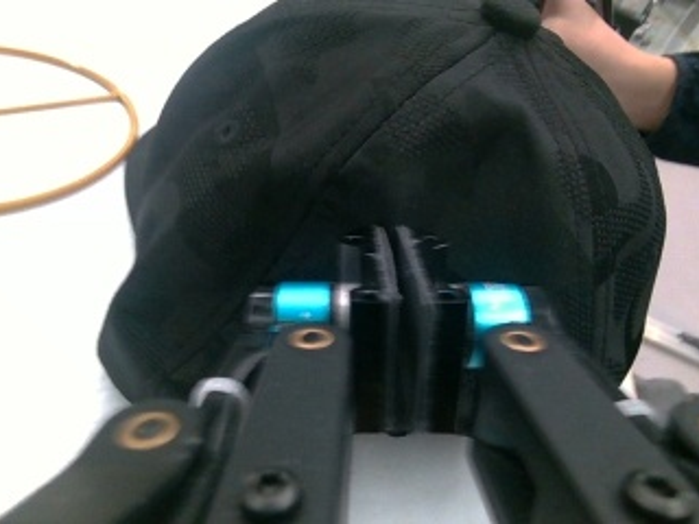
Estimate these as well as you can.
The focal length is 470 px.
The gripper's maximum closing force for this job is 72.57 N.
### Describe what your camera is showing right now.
A black cap sits in front of my black gripper jaws over a white surface, with a tan ring-shaped object to the left and a person's arm at the upper right.

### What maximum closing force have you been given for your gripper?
My maximum closing force for this job is 72.57 N.

### What distance is the cap at pixel (409, 140) from the camera at in inches? Leave out the unit.
4.3

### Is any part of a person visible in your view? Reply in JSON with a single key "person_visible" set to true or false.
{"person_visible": true}

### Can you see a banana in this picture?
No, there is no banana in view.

